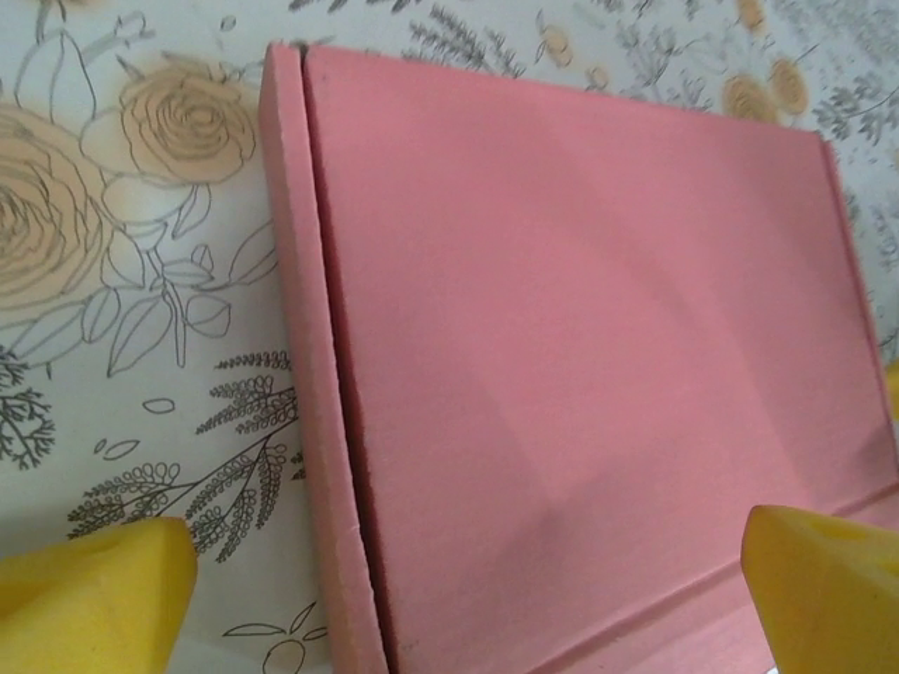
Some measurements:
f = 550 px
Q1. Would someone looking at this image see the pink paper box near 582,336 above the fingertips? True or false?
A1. true

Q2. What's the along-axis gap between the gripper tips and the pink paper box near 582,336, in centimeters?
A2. 4.6 cm

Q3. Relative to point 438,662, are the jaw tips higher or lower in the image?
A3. higher

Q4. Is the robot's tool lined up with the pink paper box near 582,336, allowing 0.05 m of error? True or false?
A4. true

